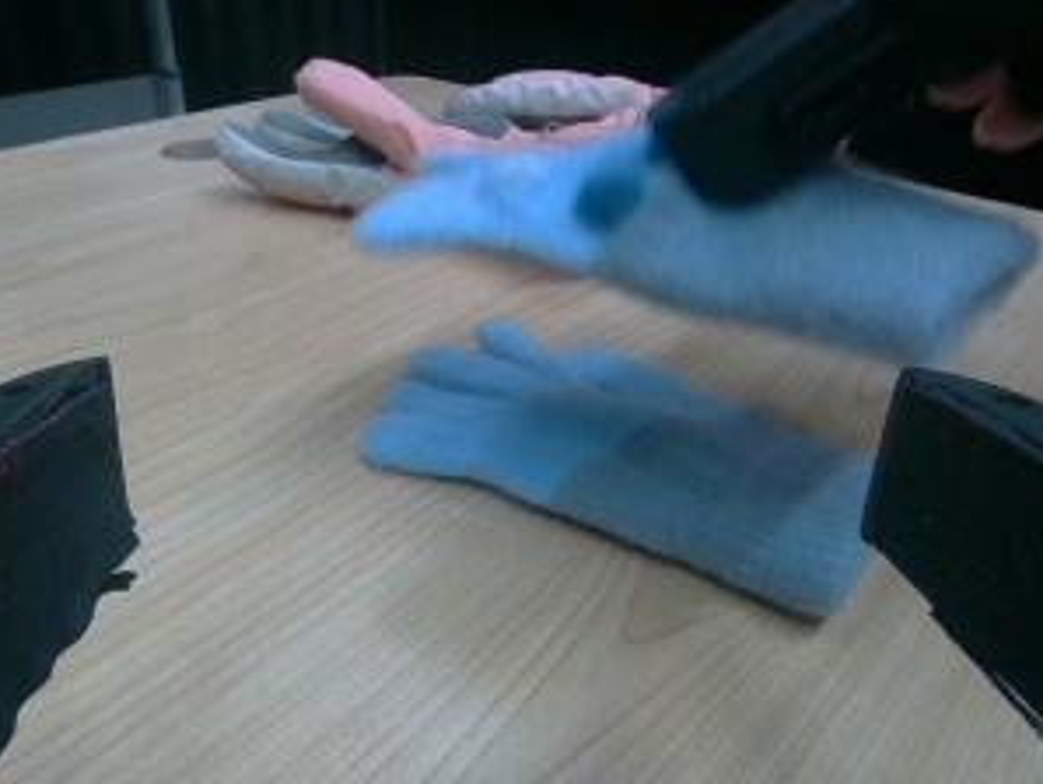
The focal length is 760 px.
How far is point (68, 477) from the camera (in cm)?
7.7
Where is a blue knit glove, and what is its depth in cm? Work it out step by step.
Pixel: (859, 267)
Edge pixels: (425, 171), (1001, 291)
Apparent span = √((1001 - 425)² + (291 - 171)²) = 588 px
True span ≈ 11.3 cm
Depth = focal length × true span / apparent span = 760 × 11.3 / 588 = 14.6 cm
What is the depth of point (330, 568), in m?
0.177
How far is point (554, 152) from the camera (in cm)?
15.9
